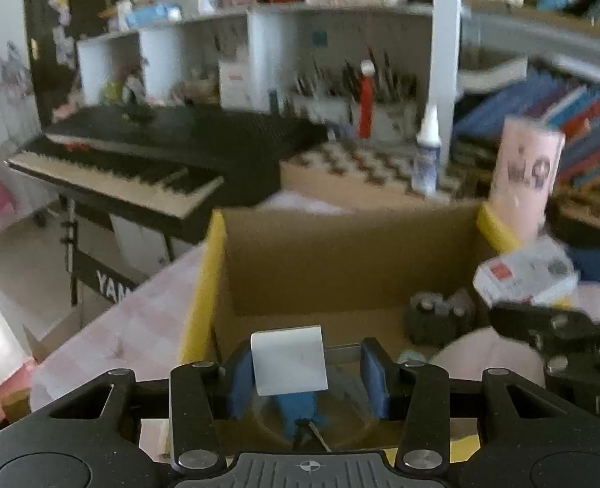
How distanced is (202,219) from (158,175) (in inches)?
7.14

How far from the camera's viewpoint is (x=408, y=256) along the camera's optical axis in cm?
33.7

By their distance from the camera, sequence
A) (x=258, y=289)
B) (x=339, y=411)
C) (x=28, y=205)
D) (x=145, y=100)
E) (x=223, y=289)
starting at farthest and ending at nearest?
1. (x=28, y=205)
2. (x=145, y=100)
3. (x=258, y=289)
4. (x=223, y=289)
5. (x=339, y=411)

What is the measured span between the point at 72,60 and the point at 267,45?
53.61 inches

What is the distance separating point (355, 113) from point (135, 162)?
471mm

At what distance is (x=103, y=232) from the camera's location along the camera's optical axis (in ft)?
6.074

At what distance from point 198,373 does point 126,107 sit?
109.4 cm

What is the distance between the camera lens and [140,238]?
1.322 m

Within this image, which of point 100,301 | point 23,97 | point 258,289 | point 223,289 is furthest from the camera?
point 23,97

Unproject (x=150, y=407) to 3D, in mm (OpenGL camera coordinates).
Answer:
(-39, -42, -88)

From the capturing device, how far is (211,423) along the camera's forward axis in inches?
2.82

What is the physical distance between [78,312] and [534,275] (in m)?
1.405

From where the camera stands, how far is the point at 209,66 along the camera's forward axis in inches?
42.39

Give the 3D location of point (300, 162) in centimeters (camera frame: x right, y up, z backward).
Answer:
(0.0, 12.9, -59.8)

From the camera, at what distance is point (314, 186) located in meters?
0.581

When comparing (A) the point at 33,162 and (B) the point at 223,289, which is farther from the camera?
(A) the point at 33,162

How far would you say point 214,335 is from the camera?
244 millimetres

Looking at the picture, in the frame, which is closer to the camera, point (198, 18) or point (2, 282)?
point (198, 18)

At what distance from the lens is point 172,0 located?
1.043m

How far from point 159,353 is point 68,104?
176.0 centimetres

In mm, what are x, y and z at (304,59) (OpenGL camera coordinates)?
(8, 469, -895)

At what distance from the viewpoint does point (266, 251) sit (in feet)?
1.076

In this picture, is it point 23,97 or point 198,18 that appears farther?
point 23,97
